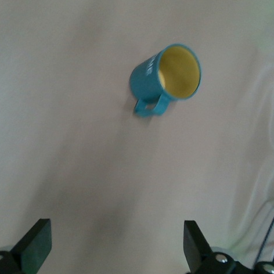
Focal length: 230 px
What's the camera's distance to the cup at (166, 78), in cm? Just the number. 39.0
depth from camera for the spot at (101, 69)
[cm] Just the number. 36.5
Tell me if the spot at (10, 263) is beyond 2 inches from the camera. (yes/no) Yes.
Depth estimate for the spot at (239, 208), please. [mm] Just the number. 526
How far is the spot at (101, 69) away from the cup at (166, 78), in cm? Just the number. 11.2
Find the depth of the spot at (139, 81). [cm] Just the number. 34.5
